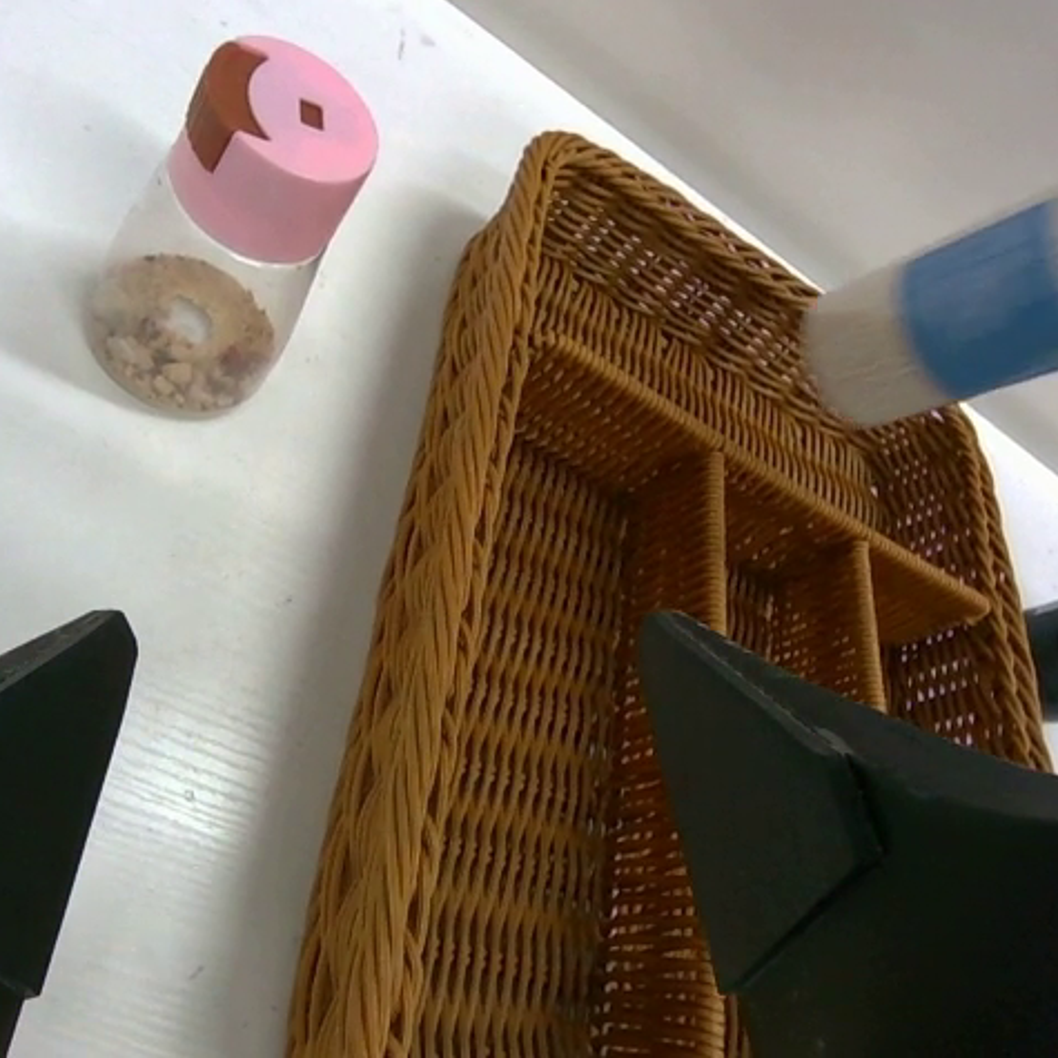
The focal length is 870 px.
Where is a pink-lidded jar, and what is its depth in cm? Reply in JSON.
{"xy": [214, 255], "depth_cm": 23.4}
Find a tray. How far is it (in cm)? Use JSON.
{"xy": [631, 455], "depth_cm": 34.5}
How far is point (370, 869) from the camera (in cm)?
21.4
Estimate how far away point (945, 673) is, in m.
0.399
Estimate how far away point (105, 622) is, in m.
0.141
